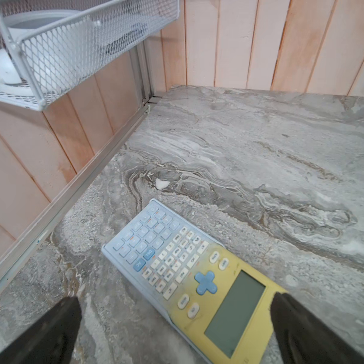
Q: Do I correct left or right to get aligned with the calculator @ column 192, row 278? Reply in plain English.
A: The answer is right.
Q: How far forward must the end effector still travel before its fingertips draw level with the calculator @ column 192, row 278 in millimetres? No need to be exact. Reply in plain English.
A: That'd be 65 mm.
